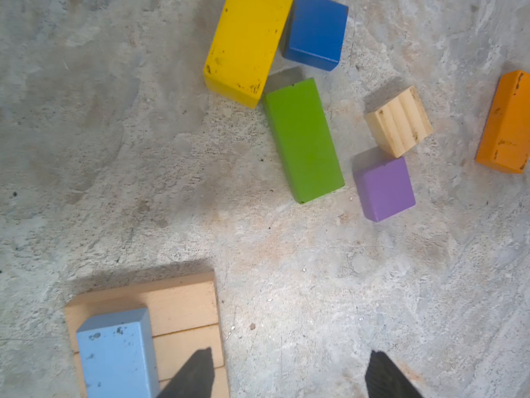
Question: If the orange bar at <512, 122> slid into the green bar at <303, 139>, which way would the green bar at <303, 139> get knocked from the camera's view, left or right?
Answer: left

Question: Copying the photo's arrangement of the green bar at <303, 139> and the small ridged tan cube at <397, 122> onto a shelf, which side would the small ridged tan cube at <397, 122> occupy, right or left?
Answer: right

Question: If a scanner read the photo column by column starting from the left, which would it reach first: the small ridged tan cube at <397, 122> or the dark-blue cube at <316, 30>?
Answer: the dark-blue cube

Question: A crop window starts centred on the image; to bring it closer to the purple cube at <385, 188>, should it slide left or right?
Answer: right

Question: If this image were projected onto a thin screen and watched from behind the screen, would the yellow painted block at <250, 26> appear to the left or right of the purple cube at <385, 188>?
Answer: right

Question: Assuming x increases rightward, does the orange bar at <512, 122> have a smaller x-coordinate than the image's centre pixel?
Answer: no

